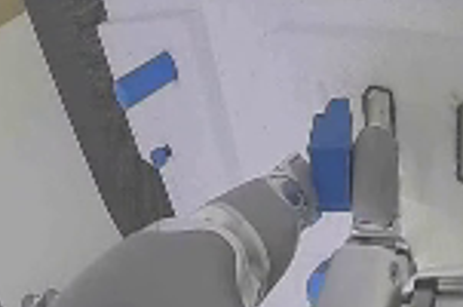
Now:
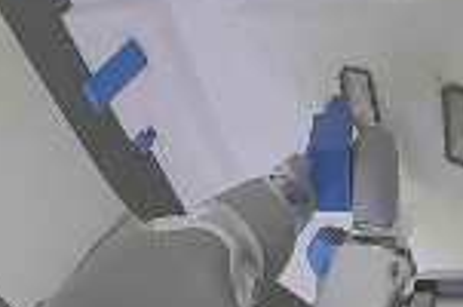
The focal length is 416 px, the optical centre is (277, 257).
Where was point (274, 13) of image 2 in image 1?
[309, 34]
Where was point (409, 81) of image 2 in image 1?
[427, 99]
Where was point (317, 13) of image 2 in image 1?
[349, 35]
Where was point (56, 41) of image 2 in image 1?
[82, 54]
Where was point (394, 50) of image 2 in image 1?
[416, 71]
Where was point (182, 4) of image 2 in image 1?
[220, 22]
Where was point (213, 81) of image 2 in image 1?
[238, 101]
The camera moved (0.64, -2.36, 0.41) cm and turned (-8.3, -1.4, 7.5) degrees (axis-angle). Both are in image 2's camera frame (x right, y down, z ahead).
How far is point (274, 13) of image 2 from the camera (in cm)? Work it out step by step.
Same point in image 1: (309, 34)
Lens distortion: too large to triangulate
Depth by eye ~ 13.7 cm
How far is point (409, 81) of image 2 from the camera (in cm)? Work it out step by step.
Same point in image 1: (427, 99)
Lens distortion: too large to triangulate
Depth by eye ~ 11.5 cm
